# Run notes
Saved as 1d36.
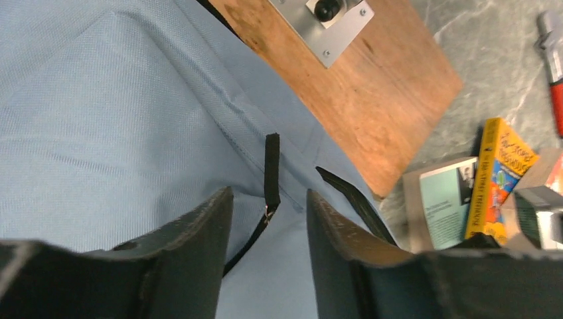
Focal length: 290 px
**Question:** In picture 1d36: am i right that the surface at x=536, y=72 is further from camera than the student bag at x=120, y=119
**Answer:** Yes

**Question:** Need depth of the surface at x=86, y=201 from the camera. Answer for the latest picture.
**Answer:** Estimated at 15.5 cm.

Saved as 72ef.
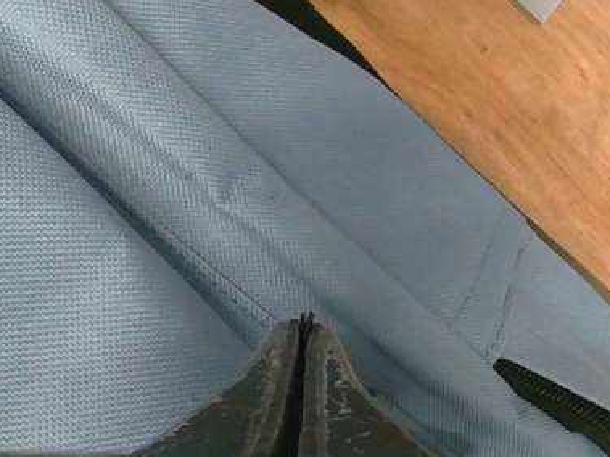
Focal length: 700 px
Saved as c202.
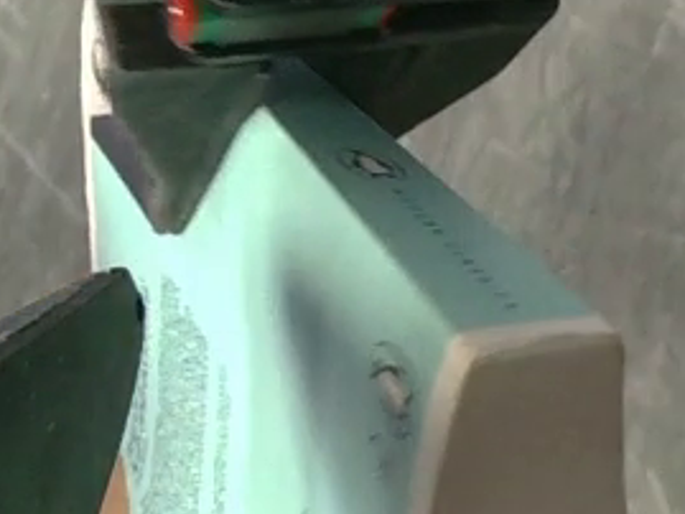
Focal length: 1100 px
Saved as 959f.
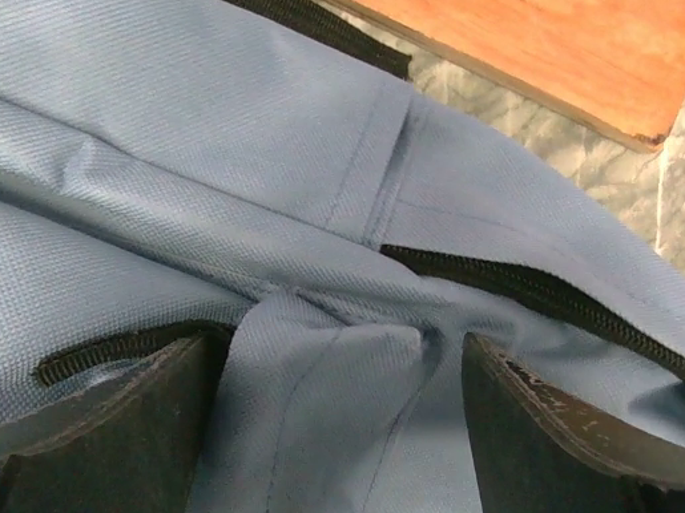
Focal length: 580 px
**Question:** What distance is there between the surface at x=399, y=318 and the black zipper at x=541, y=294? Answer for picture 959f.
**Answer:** The distance is about 3.8 cm.

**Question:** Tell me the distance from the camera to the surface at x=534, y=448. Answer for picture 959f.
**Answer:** Roughly 8.7 cm from the viewpoint.

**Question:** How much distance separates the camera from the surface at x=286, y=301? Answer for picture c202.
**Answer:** 16.4 cm or so.

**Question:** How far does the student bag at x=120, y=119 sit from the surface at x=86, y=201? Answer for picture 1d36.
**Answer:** Estimated: 4.8 cm.

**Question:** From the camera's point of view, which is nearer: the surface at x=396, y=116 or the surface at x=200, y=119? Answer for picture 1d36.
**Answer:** That's the surface at x=200, y=119.

